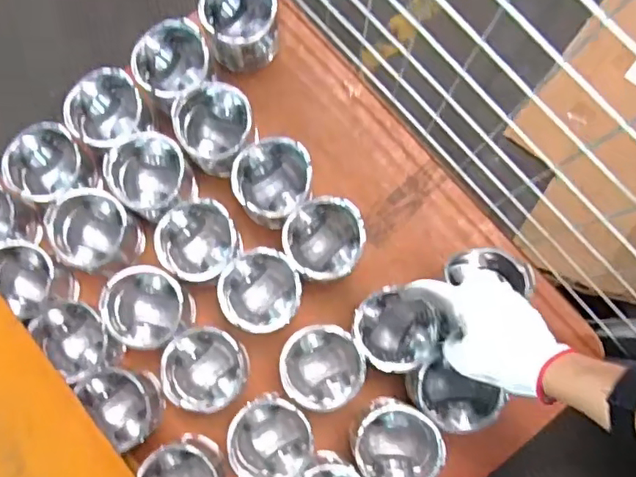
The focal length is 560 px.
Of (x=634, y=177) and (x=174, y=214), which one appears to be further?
(x=634, y=177)

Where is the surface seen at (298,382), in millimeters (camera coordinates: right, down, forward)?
(-23, 168, 646)

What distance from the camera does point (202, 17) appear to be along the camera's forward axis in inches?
26.03

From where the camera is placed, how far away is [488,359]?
521 mm

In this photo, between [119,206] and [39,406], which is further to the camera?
[119,206]

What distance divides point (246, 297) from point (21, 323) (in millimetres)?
251

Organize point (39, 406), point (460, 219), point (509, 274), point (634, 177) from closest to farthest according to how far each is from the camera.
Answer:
1. point (39, 406)
2. point (509, 274)
3. point (460, 219)
4. point (634, 177)

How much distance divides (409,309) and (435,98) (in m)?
0.238

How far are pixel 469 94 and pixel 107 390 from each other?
0.493m

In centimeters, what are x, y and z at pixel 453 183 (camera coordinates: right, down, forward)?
(16.6, -6.8, 71.3)

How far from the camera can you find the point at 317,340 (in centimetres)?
62.2

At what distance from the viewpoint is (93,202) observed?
64.4 centimetres

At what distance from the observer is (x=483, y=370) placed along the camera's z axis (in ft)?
1.713

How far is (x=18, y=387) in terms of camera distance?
56.5 centimetres

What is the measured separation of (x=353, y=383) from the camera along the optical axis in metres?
0.617

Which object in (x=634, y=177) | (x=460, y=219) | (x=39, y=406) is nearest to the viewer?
(x=39, y=406)

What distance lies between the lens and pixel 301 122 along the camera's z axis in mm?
733

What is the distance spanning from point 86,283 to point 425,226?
433 millimetres

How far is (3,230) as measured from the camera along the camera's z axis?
2.054 ft

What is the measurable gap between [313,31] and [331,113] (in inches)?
4.14

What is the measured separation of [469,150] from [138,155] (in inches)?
15.22

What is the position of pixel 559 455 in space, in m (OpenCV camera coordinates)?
(0.508, 0.460, 1.207)

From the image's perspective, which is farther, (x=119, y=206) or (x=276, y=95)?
(x=276, y=95)
